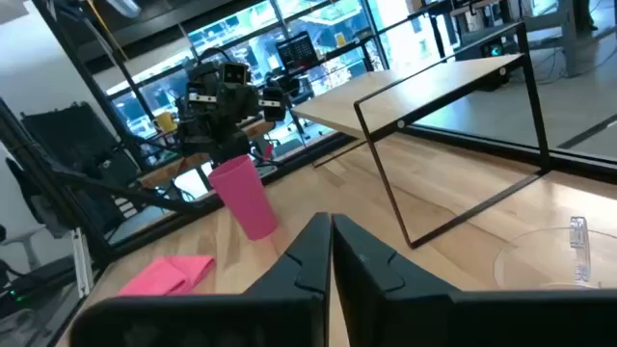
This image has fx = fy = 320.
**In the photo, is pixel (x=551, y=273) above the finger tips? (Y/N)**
N.

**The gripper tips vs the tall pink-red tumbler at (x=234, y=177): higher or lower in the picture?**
Lower.

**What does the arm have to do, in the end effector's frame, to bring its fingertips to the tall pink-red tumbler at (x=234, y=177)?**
Left: 12.4 centimetres, then down: 12.3 centimetres, then forward: 35.9 centimetres.

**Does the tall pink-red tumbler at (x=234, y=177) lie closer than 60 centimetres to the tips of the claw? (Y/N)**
Y.

